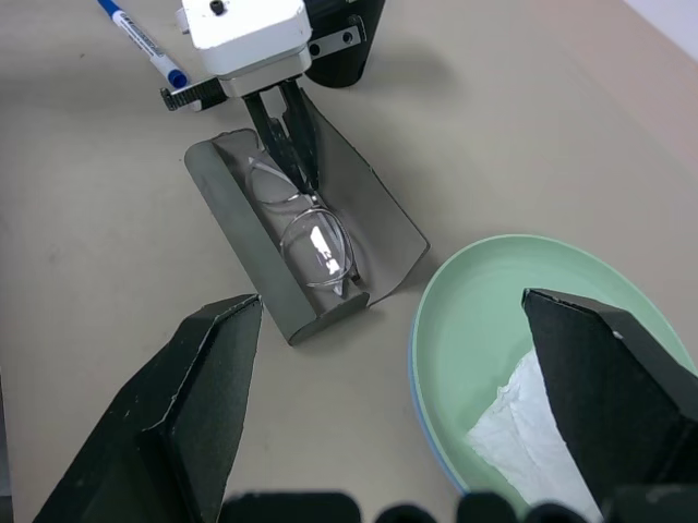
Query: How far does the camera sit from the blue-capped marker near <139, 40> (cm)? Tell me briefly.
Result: Roughly 34.2cm from the viewpoint.
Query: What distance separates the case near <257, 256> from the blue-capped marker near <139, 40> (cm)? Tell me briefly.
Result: Roughly 22.3cm in a straight line.
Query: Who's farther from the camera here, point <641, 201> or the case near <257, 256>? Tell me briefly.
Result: Point <641, 201> is the farther one.
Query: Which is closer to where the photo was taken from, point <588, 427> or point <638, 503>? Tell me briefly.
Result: The closer one is point <638, 503>.
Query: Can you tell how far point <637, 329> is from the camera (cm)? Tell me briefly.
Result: About 7.4cm from the camera.
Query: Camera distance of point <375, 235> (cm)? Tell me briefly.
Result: Point <375, 235> sits about 29.6cm away.
